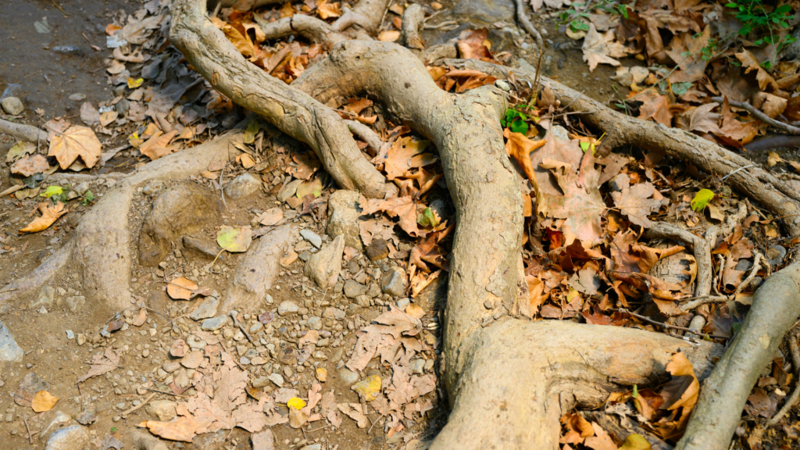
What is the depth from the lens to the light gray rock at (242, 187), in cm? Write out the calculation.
Opposite edges: (227, 195), (257, 175)
Physical span across the view ~ 27.0 cm
Span in pixels = sqrt((257 - 227)**2 + (195 - 175)**2) = 36 px
Focal length ~ 450 px
Depth = focal length * physical span / span in pixels = 450 * 27.0 / 36 = 337.5 cm
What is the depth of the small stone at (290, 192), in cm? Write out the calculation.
Opposite edges: (277, 199), (301, 180)
Physical span across the view ~ 22.5 cm
Span in pixels = sqrt((301 - 277)**2 + (199 - 180)**2) = 31 px
Depth = focal length * physical span / span in pixels = 450 * 22.5 / 31 = 326.6 cm
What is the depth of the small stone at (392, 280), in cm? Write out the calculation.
Opposite edges: (395, 266), (395, 296)
Physical span across the view ~ 18.8 cm
Span in pixels = 296 - 266 = 30 px
Depth = focal length * physical span / span in pixels = 450 * 18.8 / 30 = 282.0 cm
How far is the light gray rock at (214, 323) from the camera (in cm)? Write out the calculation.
Opposite edges: (200, 327), (227, 320)
Physical span across the view ~ 16.8 cm
Span in pixels = sqrt((227 - 200)**2 + (327 - 320)**2) = 28 px
Depth = focal length * physical span / span in pixels = 450 * 16.8 / 28 = 270.0 cm
